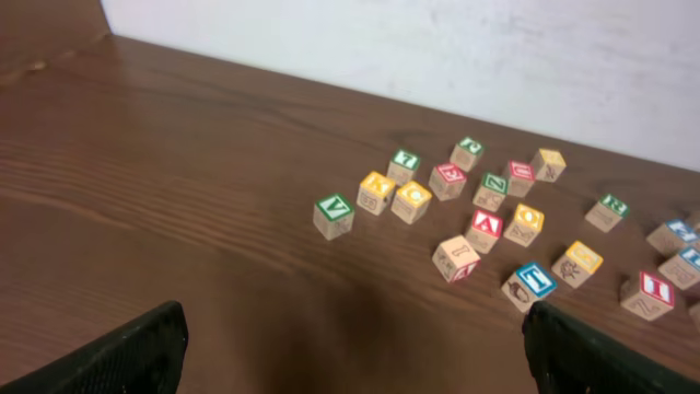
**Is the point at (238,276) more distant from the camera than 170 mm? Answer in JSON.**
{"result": true}

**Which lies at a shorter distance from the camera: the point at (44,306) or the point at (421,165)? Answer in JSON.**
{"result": "point at (44,306)"}

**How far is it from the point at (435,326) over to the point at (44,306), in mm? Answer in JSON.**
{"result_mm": 324}

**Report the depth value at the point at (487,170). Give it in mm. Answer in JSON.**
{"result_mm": 480}

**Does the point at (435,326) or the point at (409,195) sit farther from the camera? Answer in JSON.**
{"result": "point at (409,195)"}

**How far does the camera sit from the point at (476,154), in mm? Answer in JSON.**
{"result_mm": 450}

